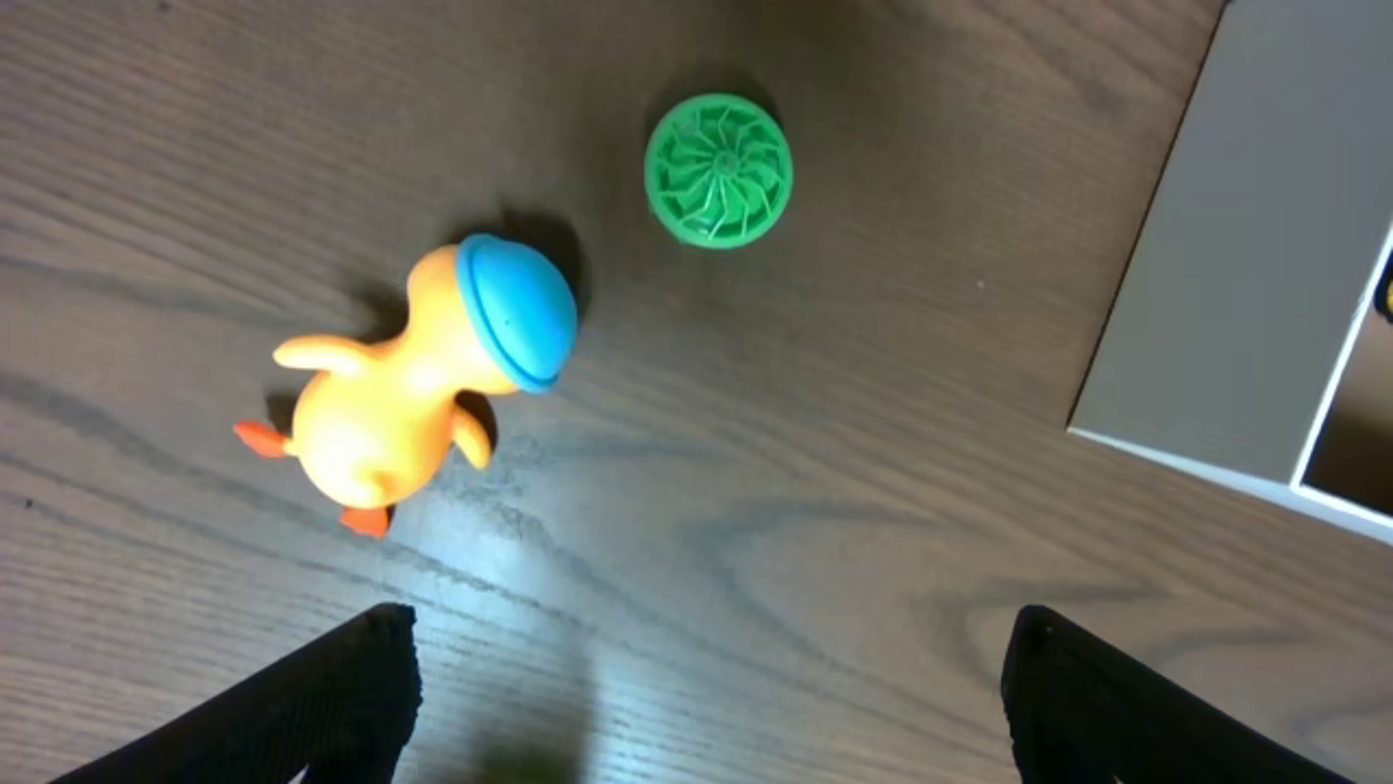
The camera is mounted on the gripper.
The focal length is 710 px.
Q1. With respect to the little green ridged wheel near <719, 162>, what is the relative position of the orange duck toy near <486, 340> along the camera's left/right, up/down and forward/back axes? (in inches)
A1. Left by 2.8 inches, down by 2.4 inches and back by 1.0 inches.

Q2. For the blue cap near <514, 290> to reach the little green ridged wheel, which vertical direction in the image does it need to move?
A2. Up.

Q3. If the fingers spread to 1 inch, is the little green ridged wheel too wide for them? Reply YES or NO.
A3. YES.

